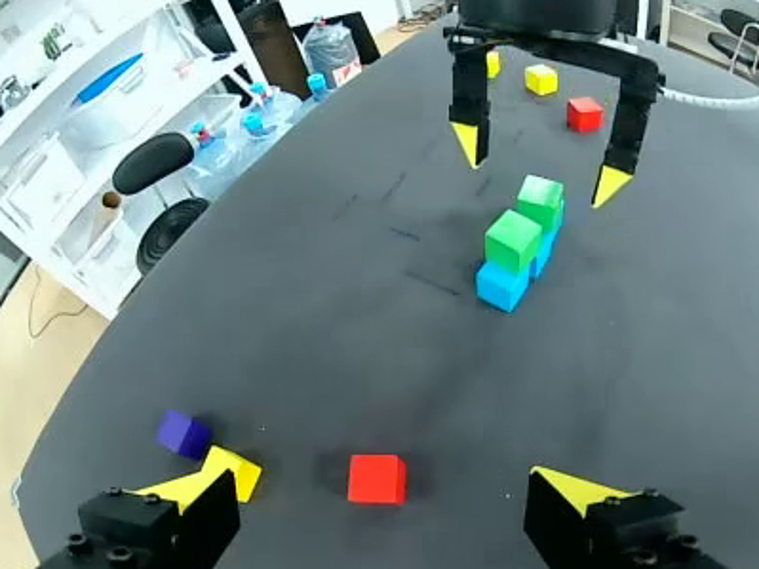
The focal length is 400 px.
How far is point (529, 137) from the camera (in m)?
0.389
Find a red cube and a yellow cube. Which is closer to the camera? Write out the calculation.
Red cube: at (375, 474), depth ≈ 23.3 cm
Yellow cube: at (541, 78), depth ≈ 40.6 cm
Comparison: 23.3 < 40.6
Closer: red cube
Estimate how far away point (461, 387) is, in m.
0.278
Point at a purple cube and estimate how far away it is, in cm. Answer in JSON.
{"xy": [181, 432], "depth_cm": 27.7}
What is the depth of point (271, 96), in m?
1.311
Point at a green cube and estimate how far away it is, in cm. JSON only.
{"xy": [510, 240], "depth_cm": 25.6}
